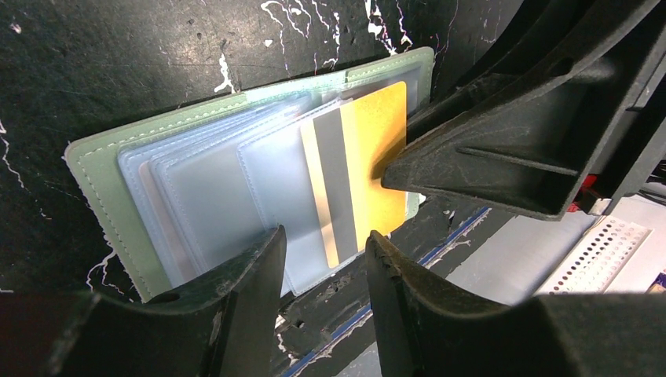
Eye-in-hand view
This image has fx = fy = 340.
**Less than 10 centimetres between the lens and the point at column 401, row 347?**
yes

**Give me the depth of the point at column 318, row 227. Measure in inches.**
6.3 inches

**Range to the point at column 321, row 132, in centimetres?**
13.7 centimetres

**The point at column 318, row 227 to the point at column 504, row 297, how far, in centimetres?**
50.2 centimetres

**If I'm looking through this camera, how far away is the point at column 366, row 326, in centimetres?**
27.5 centimetres

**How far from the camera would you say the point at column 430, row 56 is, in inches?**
6.8 inches

